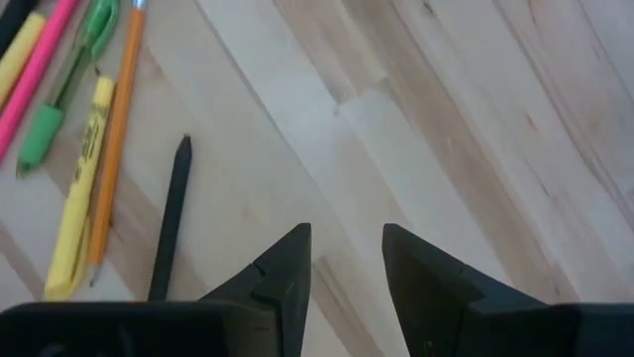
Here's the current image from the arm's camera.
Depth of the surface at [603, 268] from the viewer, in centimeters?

~26.3 cm

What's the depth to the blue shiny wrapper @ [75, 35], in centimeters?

blue shiny wrapper not found

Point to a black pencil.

[173, 220]

